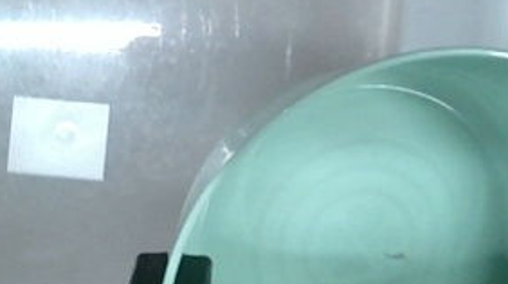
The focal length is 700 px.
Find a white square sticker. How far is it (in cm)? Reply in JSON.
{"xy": [58, 137], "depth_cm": 32.3}
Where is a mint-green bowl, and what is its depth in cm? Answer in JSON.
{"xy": [458, 218], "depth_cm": 20.4}
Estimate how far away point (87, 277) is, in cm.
32.4
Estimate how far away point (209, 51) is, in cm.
32.4
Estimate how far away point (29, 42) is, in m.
0.32
